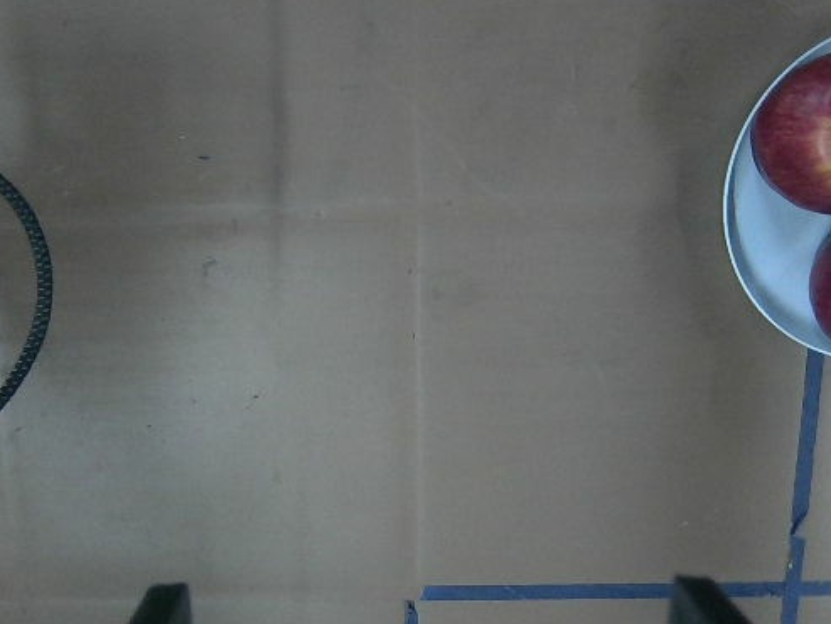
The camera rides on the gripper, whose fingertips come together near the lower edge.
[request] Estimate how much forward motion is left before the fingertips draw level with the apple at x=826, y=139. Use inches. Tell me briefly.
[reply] The apple at x=826, y=139 is 8.7 inches ahead.
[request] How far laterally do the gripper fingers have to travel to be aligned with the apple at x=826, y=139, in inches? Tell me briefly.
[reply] That's 7.9 inches right.
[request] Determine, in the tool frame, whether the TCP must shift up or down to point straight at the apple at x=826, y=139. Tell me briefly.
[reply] The gripper should go up.
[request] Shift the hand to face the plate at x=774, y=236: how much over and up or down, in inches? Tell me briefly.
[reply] Shift it 8.4 inches right and 2.9 inches up.
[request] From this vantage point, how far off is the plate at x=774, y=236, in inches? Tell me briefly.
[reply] The camera is 17.2 inches from the plate at x=774, y=236.
